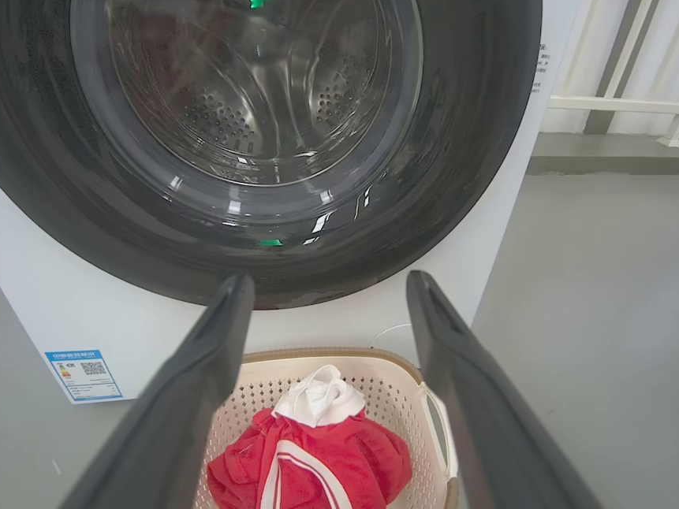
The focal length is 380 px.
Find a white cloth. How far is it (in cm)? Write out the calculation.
Position in the image: (322, 399)
Edge pixels: (302, 381), (331, 424)
Apparent size = √((331 - 302)² + (424 - 381)²) = 52 px
Real size ≈ 5.4 cm
Distance = focal length × real size / apparent size = 380 × 5.4 / 52 = 39.5 cm
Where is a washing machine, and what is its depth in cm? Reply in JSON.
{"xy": [210, 109], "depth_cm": 39.2}
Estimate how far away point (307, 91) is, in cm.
38.8
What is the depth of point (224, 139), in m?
0.409
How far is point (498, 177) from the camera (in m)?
0.445
